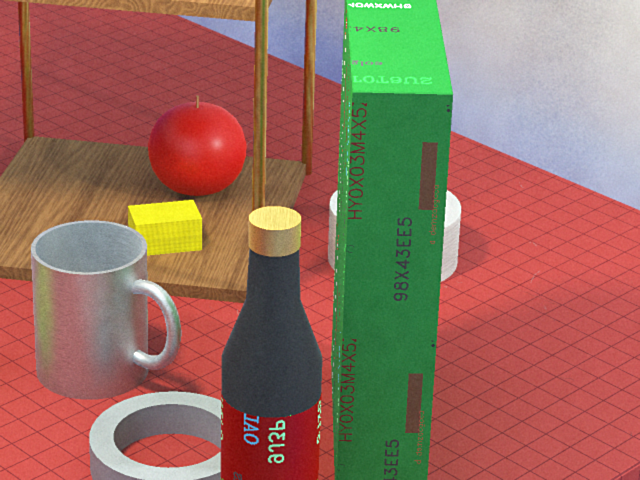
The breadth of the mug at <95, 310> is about 0.10 m.
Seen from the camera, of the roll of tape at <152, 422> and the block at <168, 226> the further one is the block.
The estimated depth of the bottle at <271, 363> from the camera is 1.12 m.
